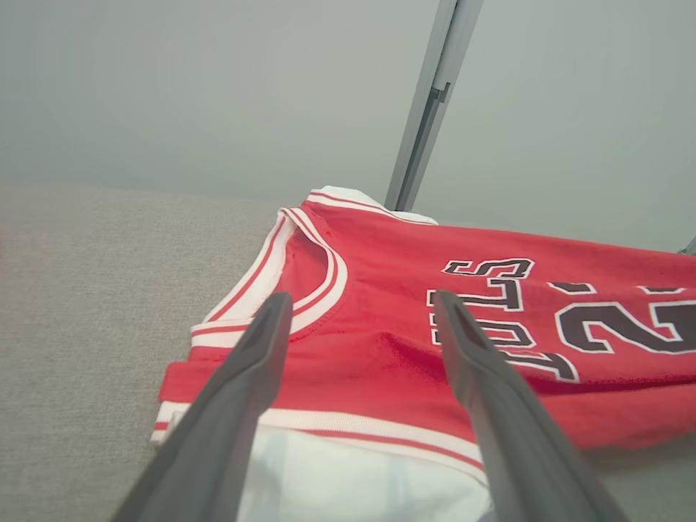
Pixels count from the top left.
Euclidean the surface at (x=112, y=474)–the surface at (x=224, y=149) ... 55.9 centimeters
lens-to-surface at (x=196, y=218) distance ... 34.0 centimeters
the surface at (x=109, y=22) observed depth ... 49.6 centimeters
